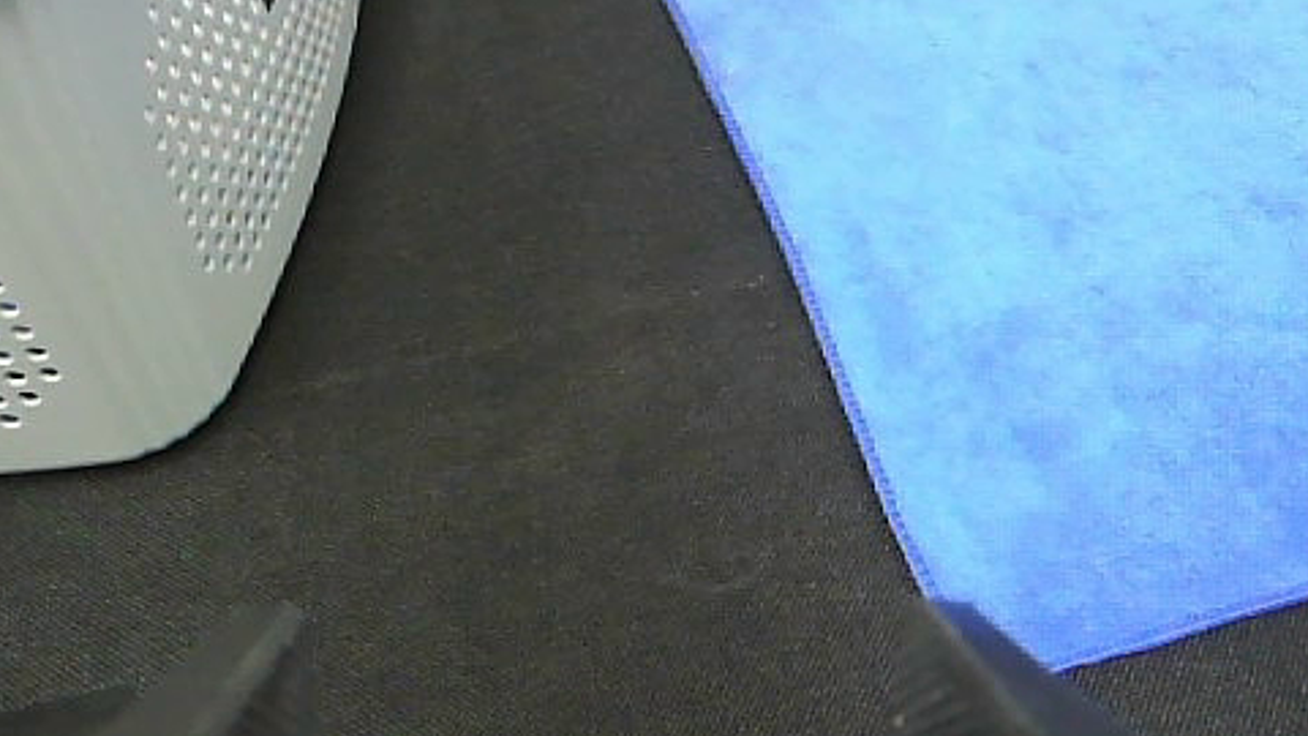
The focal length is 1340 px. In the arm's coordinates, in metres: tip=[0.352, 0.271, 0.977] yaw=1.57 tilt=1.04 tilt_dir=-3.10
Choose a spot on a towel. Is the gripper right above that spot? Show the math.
Towel: pixel (1094, 162)
Where the gripper would land: below the image
Offset right in the image ≈ 0.175 m
Offset up in the image ≈ 0.318 m
Image right, in the arm's axes = (cos(yaw), sin(yaw)) = (cos(1.57), sin(1.57)) = (0.001, 1.000)
Image up, in the arm's axes = (-sin(yaw), cos(yaw)) = (-1.000, 0.001)
Move = offset right * image right + offset up * image up = 0.175 * (0.001, 1.000) + 0.318 * (-1.000, 0.001) = (-0.318, 0.175) m
New position = tip + move = (0.352, 0.271) + (-0.318, 0.175) = (0.034, 0.446) m
Length of the move = sqrt((-0.318)^2 + 0.175^2) = 0.363 m
Lined up (within 0.02 m)? 0.363 >= 0.02, so no
